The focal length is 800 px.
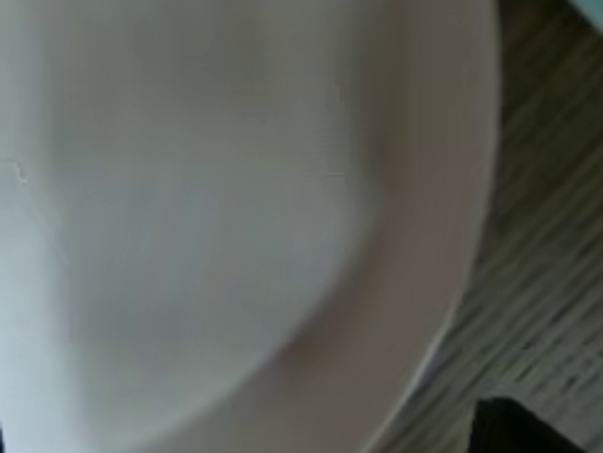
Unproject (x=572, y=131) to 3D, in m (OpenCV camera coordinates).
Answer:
(0.041, -0.015, 0.127)

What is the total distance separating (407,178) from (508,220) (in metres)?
0.018

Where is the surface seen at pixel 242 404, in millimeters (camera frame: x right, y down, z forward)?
(-11, 32, 149)

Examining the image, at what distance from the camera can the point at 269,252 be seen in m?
0.136

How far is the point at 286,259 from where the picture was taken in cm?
13.7

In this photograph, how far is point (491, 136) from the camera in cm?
12.7

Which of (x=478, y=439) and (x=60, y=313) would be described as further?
(x=60, y=313)

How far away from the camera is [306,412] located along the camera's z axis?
0.488 ft

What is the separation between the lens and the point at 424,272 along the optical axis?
0.137 meters

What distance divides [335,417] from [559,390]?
0.039 meters

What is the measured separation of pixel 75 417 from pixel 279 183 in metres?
0.062

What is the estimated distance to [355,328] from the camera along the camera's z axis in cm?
14.1

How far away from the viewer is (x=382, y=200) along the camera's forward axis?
5.19 inches

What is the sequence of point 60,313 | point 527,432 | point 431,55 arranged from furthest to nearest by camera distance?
point 60,313 → point 431,55 → point 527,432

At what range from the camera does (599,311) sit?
0.139 meters

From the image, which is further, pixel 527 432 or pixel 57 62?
pixel 57 62

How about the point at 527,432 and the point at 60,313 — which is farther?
the point at 60,313

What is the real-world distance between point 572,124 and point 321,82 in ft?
0.128

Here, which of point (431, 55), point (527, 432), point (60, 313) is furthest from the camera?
point (60, 313)

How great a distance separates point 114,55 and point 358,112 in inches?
1.56

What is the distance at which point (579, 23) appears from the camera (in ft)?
0.394

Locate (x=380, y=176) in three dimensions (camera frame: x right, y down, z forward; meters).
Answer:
(0.012, -0.008, 0.130)
